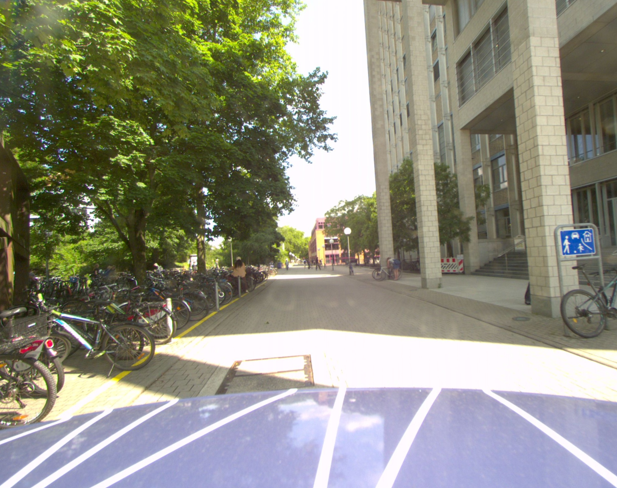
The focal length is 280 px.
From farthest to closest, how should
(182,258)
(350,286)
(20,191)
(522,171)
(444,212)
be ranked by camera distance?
(182,258) > (444,212) > (350,286) > (20,191) > (522,171)

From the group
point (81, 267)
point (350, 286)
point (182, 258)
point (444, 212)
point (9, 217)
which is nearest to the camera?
point (9, 217)

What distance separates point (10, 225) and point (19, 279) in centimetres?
226

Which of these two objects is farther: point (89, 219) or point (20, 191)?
point (89, 219)

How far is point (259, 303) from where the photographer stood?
10.4 meters

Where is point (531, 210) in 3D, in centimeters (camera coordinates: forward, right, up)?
(514, 454, 69)

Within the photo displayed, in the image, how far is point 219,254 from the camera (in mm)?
45389

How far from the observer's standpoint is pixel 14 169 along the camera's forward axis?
871 cm

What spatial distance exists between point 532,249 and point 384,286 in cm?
877

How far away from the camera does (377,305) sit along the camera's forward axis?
8.58 metres

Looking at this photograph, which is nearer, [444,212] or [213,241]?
[213,241]

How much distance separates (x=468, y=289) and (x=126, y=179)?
11.7m

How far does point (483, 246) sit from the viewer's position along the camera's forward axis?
15720 mm

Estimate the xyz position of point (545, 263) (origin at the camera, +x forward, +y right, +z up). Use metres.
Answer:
(4.88, 4.61, -0.39)

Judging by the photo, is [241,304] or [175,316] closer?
[175,316]

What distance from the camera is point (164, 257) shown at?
33.0 m

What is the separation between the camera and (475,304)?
7.33 m

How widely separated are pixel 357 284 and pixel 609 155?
1423 cm

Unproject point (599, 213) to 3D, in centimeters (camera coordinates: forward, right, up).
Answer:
(1275, 1516, 160)

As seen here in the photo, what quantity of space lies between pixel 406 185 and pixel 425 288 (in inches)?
448

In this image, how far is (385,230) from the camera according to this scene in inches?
617

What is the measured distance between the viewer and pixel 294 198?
17.8 metres

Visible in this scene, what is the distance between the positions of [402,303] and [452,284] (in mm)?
5235
